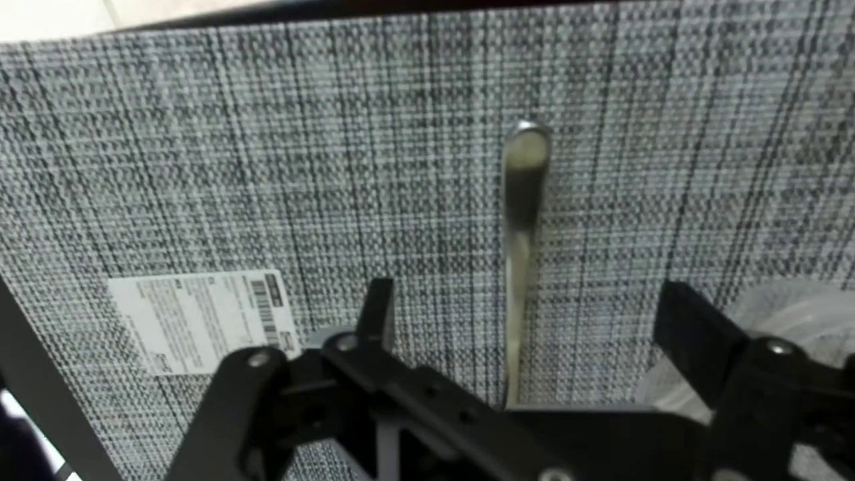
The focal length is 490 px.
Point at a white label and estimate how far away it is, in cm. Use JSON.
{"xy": [197, 316], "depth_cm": 17.5}
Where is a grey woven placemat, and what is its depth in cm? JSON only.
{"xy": [248, 147], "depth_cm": 14.4}
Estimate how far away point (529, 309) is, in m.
0.170
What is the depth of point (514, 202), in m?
0.146
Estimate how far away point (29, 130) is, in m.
0.142
